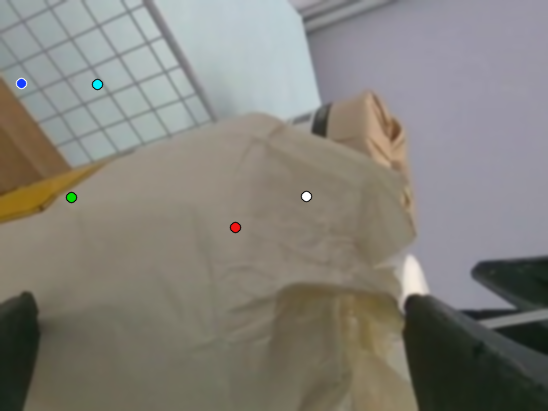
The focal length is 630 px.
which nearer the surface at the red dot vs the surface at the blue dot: the surface at the red dot
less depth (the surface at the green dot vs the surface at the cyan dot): the surface at the green dot
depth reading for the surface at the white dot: 0.149 meters
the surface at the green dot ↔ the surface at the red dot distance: 0.051 meters
